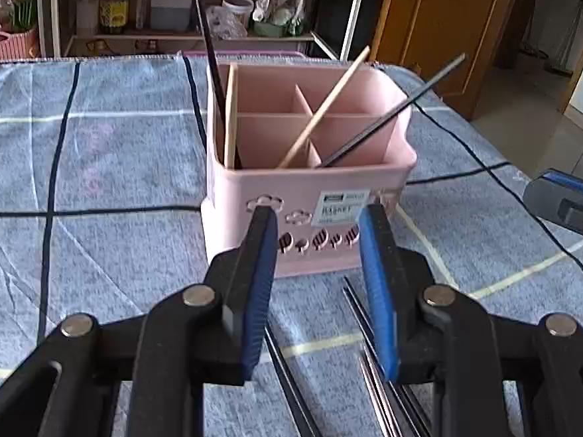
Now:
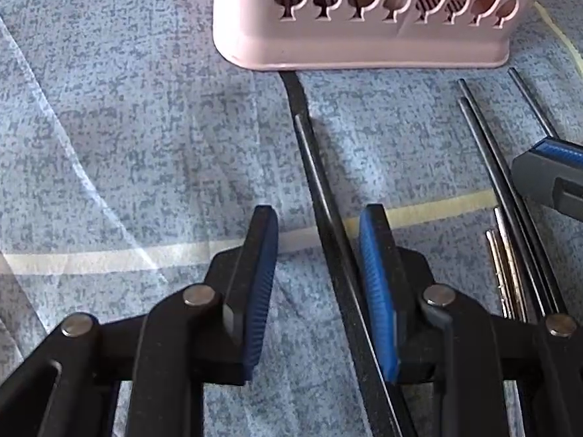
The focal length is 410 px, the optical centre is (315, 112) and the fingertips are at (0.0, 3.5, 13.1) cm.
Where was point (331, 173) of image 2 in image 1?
[274, 329]
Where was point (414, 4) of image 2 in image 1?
[311, 244]
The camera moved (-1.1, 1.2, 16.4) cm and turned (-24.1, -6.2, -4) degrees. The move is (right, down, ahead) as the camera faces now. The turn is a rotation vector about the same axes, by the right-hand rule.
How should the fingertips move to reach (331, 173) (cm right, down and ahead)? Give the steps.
Match in image 1: (274, 329)
Lens distortion: too large to triangulate
Depth ≈ 13.9 cm
Right of the camera = (x - centre x) * depth / focal length = (331 - 315) * 13.9 / 410 = 0.5 cm
Down from the camera = (y - centre y) * depth / focal length = (173 - 112) * 13.9 / 410 = 2.1 cm
From the fingertips = (right, down, depth) - fingertips = (0.5, 2.1, 13.9) - (0.0, 3.5, 13.1) = (0.5, -1.4, 0.8) cm
Between the fingers? maybe
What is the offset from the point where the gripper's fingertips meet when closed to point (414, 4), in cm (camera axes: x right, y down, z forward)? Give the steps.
Match in image 1: (311, 244)
Lens distortion: too large to triangulate
Depth ≈ 15.3 cm
Right of the camera ≈ 3.9 cm
Down from the camera ≈ -4.2 cm
From the fingertips = (right, down, depth) - fingertips = (3.9, -4.2, 15.3) - (0.0, 3.5, 13.1) = (3.9, -7.7, 2.2) cm
Between the fingers? no
